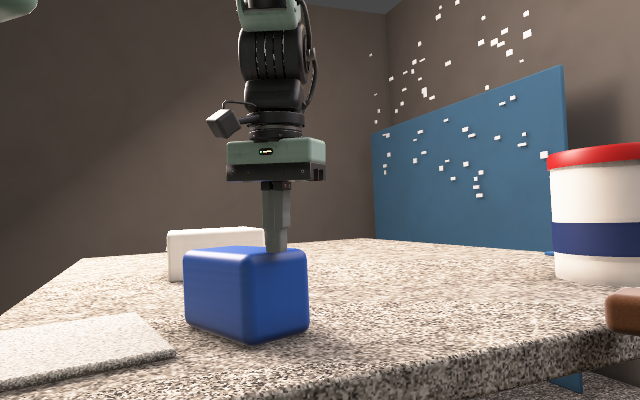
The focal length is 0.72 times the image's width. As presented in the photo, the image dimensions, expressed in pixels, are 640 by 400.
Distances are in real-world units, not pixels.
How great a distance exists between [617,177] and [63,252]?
3246 mm

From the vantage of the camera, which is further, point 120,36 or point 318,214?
point 318,214

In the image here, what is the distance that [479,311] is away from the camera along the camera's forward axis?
2.213 ft

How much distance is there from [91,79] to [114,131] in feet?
1.264

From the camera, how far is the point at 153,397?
407 mm

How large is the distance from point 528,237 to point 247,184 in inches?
81.74

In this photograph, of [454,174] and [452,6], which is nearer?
[454,174]

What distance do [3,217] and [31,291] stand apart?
20.19 inches

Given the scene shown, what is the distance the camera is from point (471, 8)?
3086 mm

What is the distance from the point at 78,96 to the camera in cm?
319.6

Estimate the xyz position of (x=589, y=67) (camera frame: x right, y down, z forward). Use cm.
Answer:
(133.9, -65.8, 230.8)

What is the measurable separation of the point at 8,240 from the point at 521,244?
311.5cm

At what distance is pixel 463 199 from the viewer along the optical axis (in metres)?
2.778

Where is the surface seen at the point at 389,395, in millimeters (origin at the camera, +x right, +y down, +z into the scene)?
(67, 189, 450)

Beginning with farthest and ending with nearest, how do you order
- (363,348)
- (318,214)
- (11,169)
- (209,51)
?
(318,214)
(209,51)
(11,169)
(363,348)

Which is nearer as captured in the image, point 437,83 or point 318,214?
point 437,83

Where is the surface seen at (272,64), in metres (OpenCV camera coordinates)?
(-0.054, -0.153, 0.525)

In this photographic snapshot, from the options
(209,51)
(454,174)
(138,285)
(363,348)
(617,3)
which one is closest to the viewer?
(363,348)

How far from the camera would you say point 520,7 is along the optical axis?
2701 mm

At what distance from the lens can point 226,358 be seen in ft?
1.667

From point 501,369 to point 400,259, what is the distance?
90.7 cm

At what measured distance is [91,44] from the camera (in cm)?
324.0

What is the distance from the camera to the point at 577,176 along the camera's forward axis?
0.867 meters
